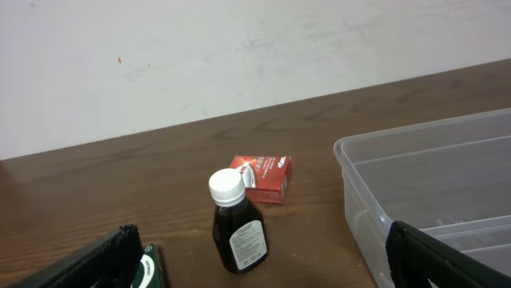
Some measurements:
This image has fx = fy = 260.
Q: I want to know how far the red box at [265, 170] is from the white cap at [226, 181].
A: approx 13.5 cm
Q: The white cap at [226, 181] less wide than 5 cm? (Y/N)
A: Y
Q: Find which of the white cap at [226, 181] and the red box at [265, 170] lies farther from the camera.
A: I think the red box.
